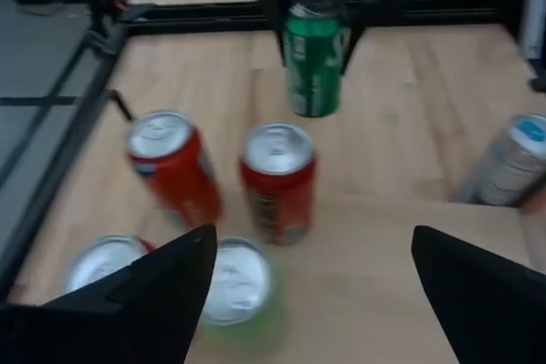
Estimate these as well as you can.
To drag the green Sprite can near (x=242, y=314) across to the red can near (x=278, y=158), does it go up or down in the image?
A. down B. up
B
Based on this photo, does the green Sprite can near (x=242, y=314) appear left of the end effector?
A. Yes B. No
A
Please indicate whether the red can near (x=278, y=158) is to the left or right of the robot's gripper in the image.
A. left B. right
A
Moving the gripper 0.24 meters ahead, are its fingertips carried past the red can near (x=278, y=158)?
A. Yes B. No
A
